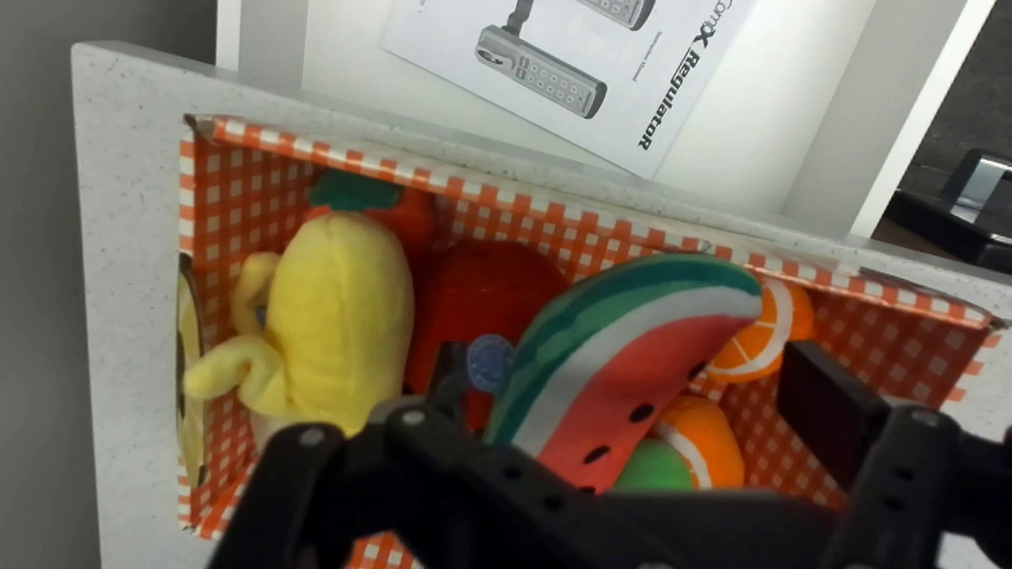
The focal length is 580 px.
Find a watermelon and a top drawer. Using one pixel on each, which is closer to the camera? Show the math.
Watermelon: at (621, 371), depth ≈ 16.4 cm
Top drawer: at (774, 118), depth ≈ 41.1 cm
Compare the depths: 16.4 < 41.1
Answer: watermelon
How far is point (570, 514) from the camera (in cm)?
8.3
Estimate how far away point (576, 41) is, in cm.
39.8
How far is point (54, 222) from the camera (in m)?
0.383
